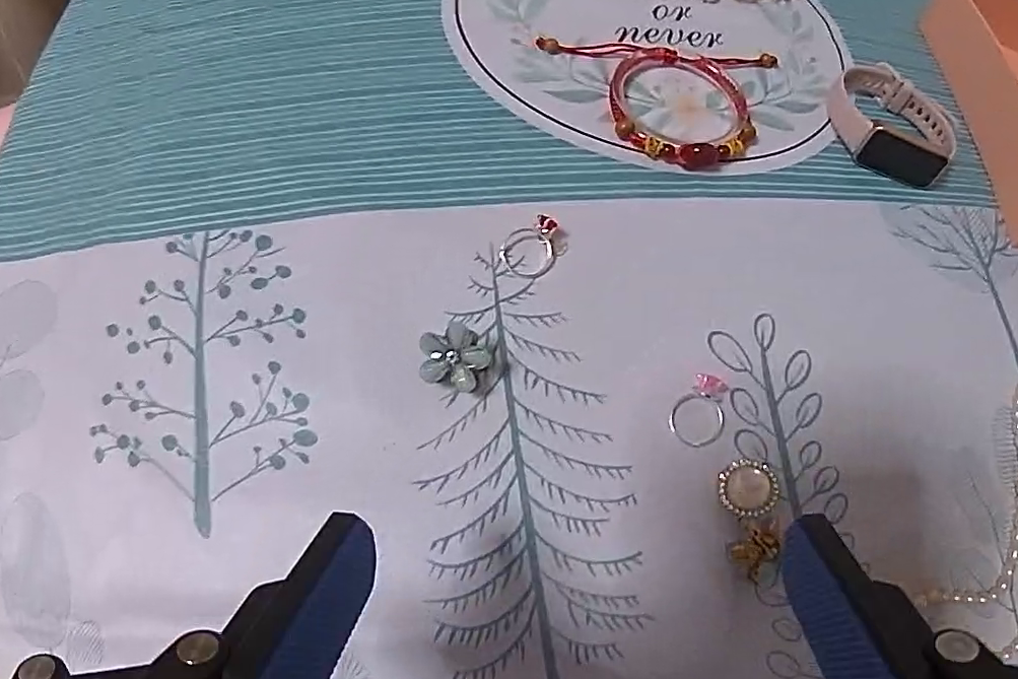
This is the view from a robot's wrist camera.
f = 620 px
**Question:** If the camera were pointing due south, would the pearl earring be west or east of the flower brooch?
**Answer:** West.

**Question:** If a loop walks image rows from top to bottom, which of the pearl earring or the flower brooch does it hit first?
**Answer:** The flower brooch.

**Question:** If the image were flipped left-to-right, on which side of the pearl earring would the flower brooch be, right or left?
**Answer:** Right.

